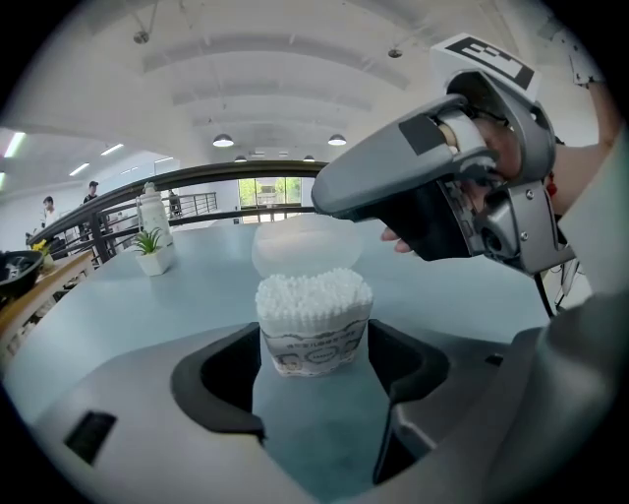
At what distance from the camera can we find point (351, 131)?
15.518 ft

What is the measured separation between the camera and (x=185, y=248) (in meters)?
0.326

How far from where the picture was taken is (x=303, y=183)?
6.118 metres

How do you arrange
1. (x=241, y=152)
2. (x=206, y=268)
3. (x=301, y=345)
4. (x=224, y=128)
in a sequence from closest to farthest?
(x=301, y=345)
(x=206, y=268)
(x=224, y=128)
(x=241, y=152)

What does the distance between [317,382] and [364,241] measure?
1.168ft

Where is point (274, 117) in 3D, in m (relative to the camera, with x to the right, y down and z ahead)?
(-1.343, -4.417, 3.782)

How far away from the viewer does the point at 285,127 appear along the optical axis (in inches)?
171.99

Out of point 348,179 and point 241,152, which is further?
point 241,152

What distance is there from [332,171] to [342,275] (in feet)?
0.228

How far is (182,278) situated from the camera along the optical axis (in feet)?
0.674

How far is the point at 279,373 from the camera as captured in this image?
0.315ft

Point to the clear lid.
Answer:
(306, 247)

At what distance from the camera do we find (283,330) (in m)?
0.072

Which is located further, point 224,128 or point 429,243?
point 224,128

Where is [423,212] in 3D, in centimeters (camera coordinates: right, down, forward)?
(8.8, -3.3, 10.4)

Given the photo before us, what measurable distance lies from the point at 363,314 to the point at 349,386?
6.5cm

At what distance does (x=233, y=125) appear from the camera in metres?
3.701

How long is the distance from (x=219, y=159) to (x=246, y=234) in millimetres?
6583
